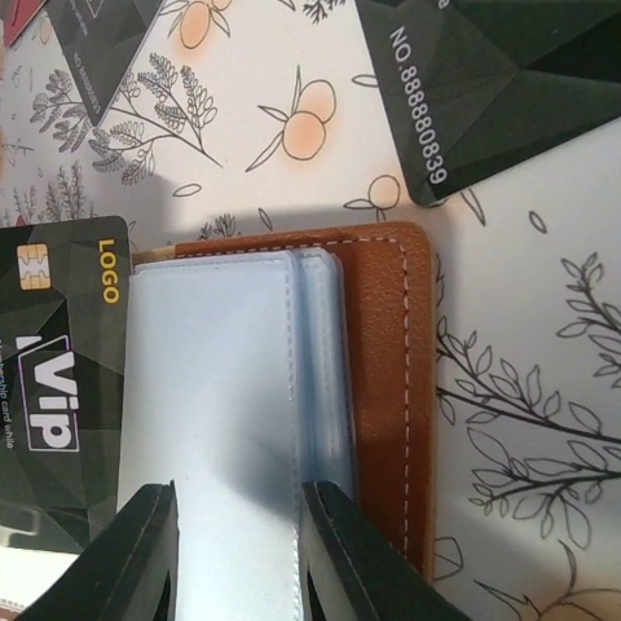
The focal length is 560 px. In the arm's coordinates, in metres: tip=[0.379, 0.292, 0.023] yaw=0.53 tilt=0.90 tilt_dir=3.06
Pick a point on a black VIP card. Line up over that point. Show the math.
Black VIP card: at (36, 278)
Going straight down, the gripper lands at: (274, 504)
Offset right in the image ~ -0.062 m
Offset up in the image ~ 0.044 m
Image right, in the arm's axes = (cos(yaw), sin(yaw)) = (cos(0.53), sin(0.53)) = (0.863, 0.506)
Image up, in the arm's axes = (-sin(yaw), cos(yaw)) = (-0.506, 0.863)
Move = offset right * image right + offset up * image up = -0.062 * (0.863, 0.506) + 0.044 * (-0.506, 0.863) = (-0.076, 0.007) m
Target = tip + move = (0.379, 0.292) + (-0.076, 0.007) = (0.303, 0.299) m
Length of the move = sqrt((-0.076)**2 + 0.007**2) = 0.076 m
Lined up before the move (within 0.02 m)? 0.076 >= 0.02, so no
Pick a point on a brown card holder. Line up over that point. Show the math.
Brown card holder: at (383, 251)
Going straight down, the gripper lands at: (274, 504)
Offset right in the image ~ 0.021 m
Offset up in the image ~ 0.043 m
Image right, in the arm's axes = (cos(yaw), sin(yaw)) = (cos(0.53), sin(0.53)) = (0.863, 0.506)
Image up, in the arm's axes = (-sin(yaw), cos(yaw)) = (-0.506, 0.863)
Move = offset right * image right + offset up * image up = 0.021 * (0.863, 0.506) + 0.043 * (-0.506, 0.863) = (-0.004, 0.048) m
Target = tip + move = (0.379, 0.292) + (-0.004, 0.048) = (0.375, 0.340) m
Length of the move = sqrt((-0.004)**2 + 0.048**2) = 0.048 m
Lined up before the move (within 0.02 m)? 0.048 >= 0.02, so no
